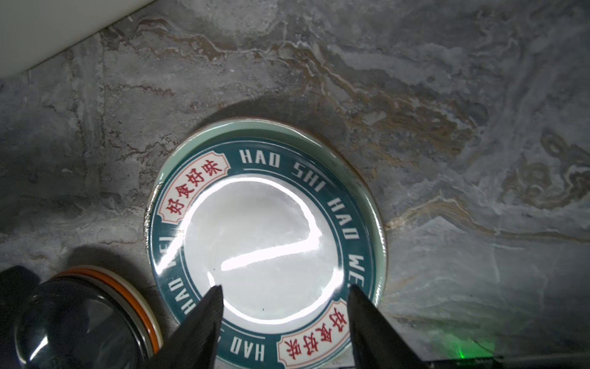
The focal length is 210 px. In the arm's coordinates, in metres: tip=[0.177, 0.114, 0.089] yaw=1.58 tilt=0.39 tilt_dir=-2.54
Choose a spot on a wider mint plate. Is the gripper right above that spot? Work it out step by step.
Wider mint plate: pixel (263, 222)
Going straight down, the gripper lands at: (302, 233)
Gap right in the image ~ -0.032 m
Gap up in the image ~ 0.006 m
Image right, in the arm's axes = (cos(yaw), sin(yaw)) = (cos(1.58), sin(1.58)) = (-0.009, 1.000)
Image up, in the arm's axes = (-sin(yaw), cos(yaw)) = (-1.000, -0.009)
Move = gap right * image right + gap up * image up = -0.032 * (-0.009, 1.000) + 0.006 * (-1.000, -0.009) = (-0.006, -0.032) m
Target = tip + move = (0.177, 0.114) + (-0.006, -0.032) = (0.171, 0.082) m
Distance to move = sqrt((-0.006)**2 + (-0.032)**2) = 0.033 m
Lined up (within 0.02 m)? 0.033 >= 0.02, so no
